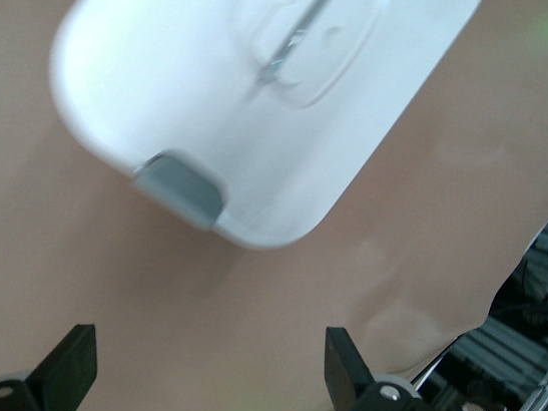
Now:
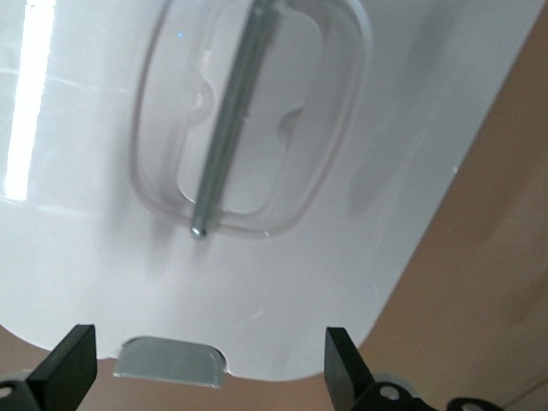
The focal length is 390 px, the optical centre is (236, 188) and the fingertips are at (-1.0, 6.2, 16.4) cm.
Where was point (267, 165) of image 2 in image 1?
[310, 55]
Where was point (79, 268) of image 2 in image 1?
[162, 68]
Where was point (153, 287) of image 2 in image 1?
[207, 110]
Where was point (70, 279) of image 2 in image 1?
[151, 74]
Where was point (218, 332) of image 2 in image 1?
[233, 172]
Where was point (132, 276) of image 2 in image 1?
[197, 94]
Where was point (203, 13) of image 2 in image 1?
out of view
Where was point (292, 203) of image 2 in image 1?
[313, 90]
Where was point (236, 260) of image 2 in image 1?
[267, 115]
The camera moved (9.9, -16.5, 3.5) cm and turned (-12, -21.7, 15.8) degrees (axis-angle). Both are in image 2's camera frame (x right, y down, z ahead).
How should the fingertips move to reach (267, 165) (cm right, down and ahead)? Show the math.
In image 1: (310, 55)
Lens distortion: small
Corrected for the turn = (310, 55) rotated by (12, 21.7, -15.8) degrees = (435, -118)
Parallax in y = -118 − 165 = -283 px
Pixels from centre = -118 − 188 = -306 px
Depth = (focal length × move down − pixels from centre × move ahead) / parallax = (390 × (-16.5) − (-306) × 3.5) / (-283) = (-6435 − (-1071)) / (-283) = -5364 / (-283) = 19.0 cm
Right of the camera = (x − centre x) × depth / focal length = (267 − 236) × 19.0 / 390 = 1.5 cm
Down from the camera = (y − centre y) × depth / focal length = (165 − 188) × 19.0 / 390 = -1.1 cm
Offset = (right, down, depth) − fingertips = (1.5, -1.1, 19.0) − (-1.0, 6.2, 16.4) = (2.5, -7.3, 2.6) cm
Would the fingertips close on that exact spot? no
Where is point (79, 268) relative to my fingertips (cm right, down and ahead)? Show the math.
In image 1: (162, 68)
Lens distortion: small
Corrected for the turn = (162, 68) rotated by (12, 21.7, -15.8) degrees = (266, -20)
Parallax in y = -20 − 268 = -288 px
Pixels from centre = -20 − 188 = -208 px
Depth = (focal length × move down − pixels from centre × move ahead) / parallax = (390 × (-16.5) − (-208) × 3.5) / (-288) = (-6435 − (-728)) / (-288) = -5707 / (-288) = 19.8 cm
Right of the camera = (x − centre x) × depth / focal length = (79 − 236) × 19.8 / 390 = -8.0 cm
Down from the camera = (y − centre y) × depth / focal length = (268 − 188) × 19.8 / 390 = 4.1 cm
Offset = (right, down, depth) − fingertips = (-8.0, 4.1, 19.8) − (-1.0, 6.2, 16.4) = (-7.0, -2.1, 3.4) cm
Would the fingertips close on that exact spot? no
